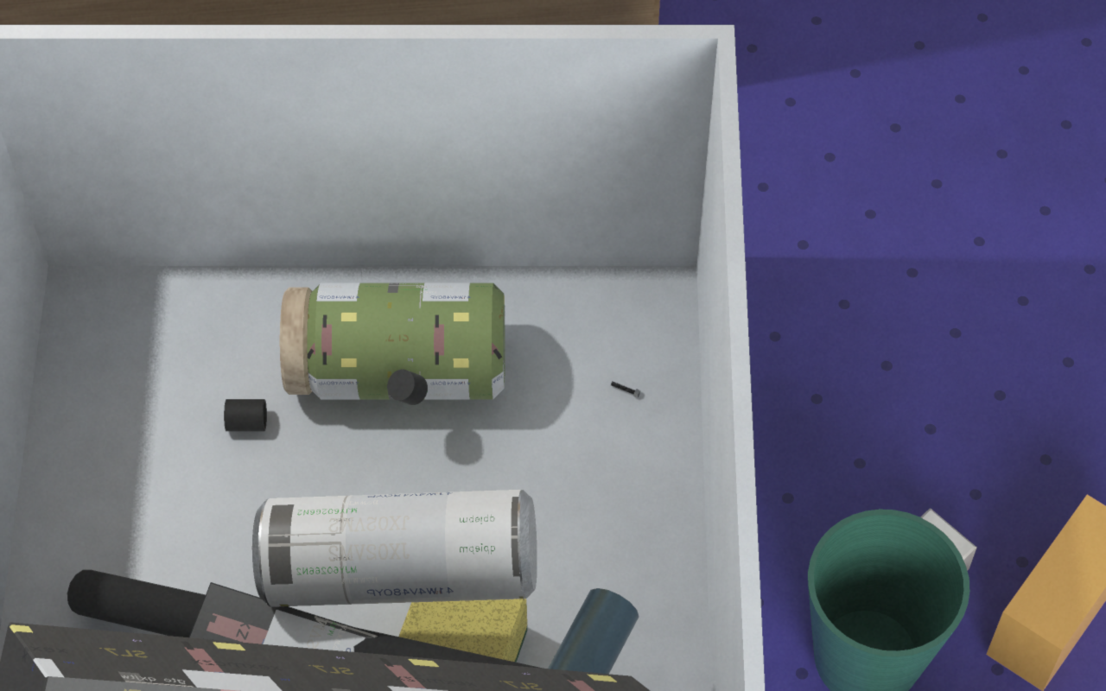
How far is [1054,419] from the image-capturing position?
4.373ft

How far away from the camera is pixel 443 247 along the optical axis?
136.6 cm

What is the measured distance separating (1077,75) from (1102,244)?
0.12m

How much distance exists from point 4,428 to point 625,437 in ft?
1.12

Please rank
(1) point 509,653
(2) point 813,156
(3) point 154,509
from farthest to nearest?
1. (2) point 813,156
2. (3) point 154,509
3. (1) point 509,653

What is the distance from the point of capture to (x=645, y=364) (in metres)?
1.35

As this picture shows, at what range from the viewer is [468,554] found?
111.7 centimetres

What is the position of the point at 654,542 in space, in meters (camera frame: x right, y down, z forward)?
(0.056, 0.108, 1.291)

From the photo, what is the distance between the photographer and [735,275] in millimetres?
1123

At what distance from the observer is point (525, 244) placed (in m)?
1.36

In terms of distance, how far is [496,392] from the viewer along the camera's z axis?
130.8 cm

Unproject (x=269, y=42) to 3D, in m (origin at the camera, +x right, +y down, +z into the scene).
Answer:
(-0.145, -0.155, 1.199)

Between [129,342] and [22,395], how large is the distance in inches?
2.82

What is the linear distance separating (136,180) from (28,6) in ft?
0.38

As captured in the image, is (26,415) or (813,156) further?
(813,156)

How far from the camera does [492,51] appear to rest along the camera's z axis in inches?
47.45

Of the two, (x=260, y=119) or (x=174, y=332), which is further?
(x=174, y=332)
